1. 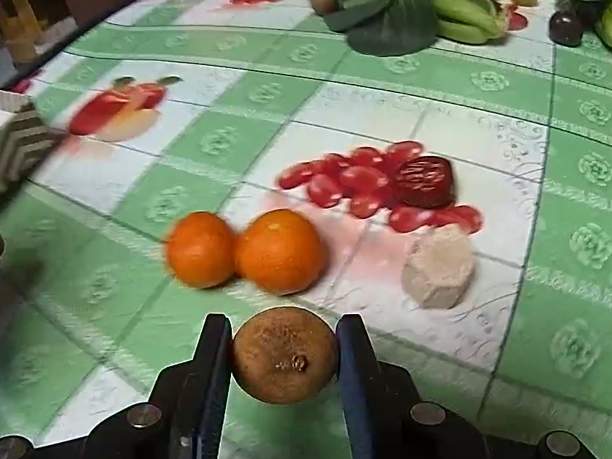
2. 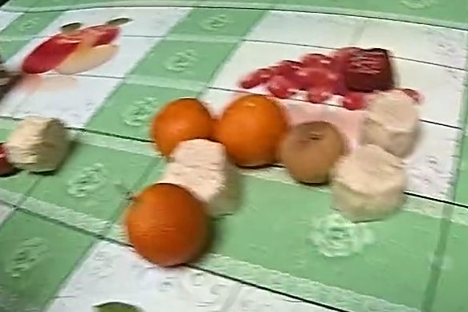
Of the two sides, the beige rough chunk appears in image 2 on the right.
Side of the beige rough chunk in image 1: right.
